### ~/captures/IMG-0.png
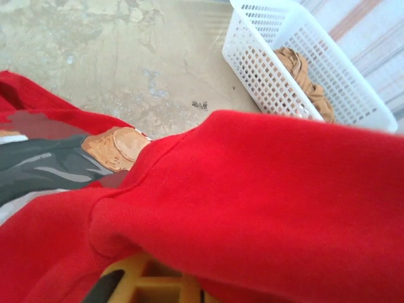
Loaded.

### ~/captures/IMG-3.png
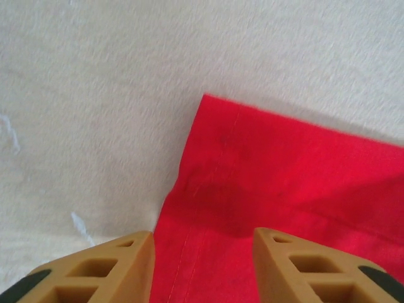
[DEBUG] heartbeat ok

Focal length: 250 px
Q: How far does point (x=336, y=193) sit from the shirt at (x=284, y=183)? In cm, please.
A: 2.3 centimeters.
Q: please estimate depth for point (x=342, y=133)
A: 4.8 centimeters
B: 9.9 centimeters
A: B
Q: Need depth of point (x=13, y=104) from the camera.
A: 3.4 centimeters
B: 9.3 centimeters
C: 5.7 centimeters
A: B
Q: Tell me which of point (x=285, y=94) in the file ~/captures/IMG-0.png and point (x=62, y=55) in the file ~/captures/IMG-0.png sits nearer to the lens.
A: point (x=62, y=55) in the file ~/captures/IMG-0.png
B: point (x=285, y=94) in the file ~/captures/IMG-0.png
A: A
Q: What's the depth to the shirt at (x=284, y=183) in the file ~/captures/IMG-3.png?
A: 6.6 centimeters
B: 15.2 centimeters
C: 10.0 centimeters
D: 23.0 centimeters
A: C
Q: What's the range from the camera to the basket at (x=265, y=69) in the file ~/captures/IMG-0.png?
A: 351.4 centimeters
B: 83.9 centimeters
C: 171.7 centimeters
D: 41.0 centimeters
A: D
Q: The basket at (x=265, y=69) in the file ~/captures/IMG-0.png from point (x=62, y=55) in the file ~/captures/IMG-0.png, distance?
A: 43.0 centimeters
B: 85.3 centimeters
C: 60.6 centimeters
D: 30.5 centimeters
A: D
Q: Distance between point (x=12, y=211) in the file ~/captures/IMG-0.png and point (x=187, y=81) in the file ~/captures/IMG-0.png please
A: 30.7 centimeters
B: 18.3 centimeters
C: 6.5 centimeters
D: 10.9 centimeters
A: A
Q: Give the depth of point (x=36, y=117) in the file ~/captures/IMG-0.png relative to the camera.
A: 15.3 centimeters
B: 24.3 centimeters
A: B
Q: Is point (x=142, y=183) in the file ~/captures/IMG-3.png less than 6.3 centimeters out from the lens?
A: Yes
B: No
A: B
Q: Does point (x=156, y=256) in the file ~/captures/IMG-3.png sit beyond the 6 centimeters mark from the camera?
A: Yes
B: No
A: A
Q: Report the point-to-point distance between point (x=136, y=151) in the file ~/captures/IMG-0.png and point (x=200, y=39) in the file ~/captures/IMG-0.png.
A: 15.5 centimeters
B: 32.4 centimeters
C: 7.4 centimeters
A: B
